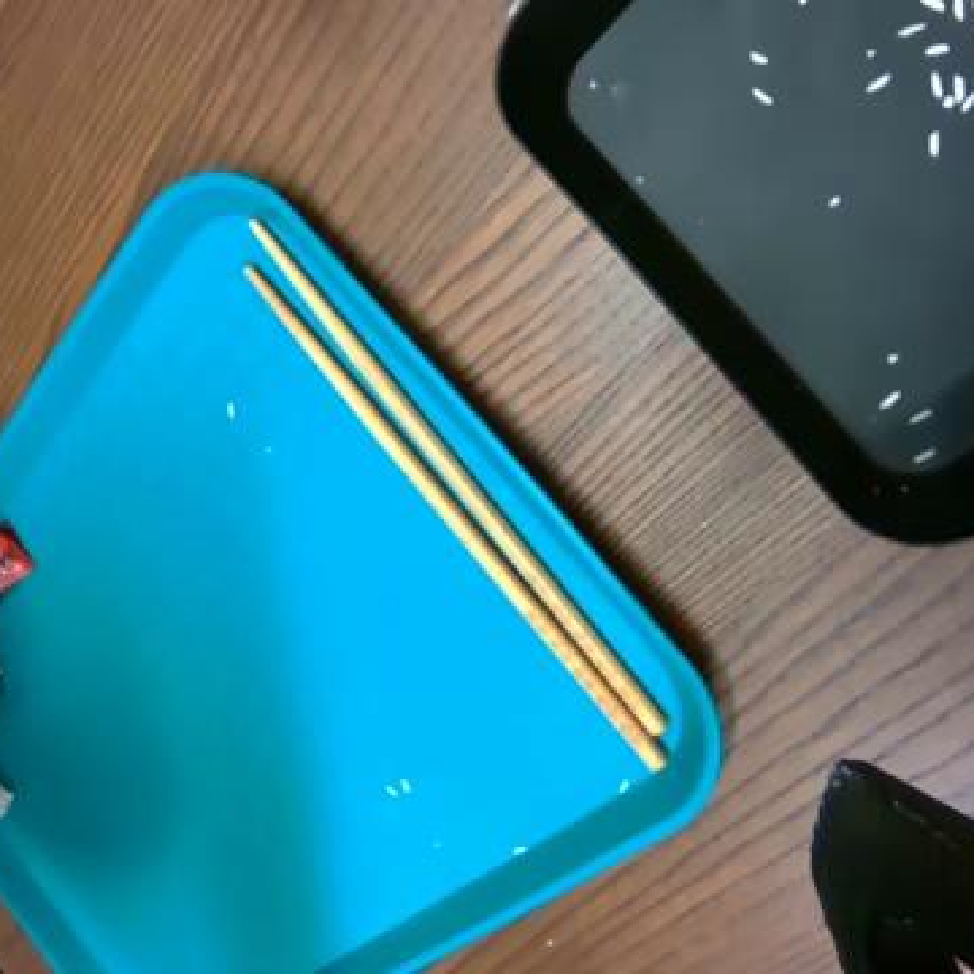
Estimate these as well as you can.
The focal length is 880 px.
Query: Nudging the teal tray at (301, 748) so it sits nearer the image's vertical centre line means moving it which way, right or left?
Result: right
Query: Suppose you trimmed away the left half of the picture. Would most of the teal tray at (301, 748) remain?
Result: no
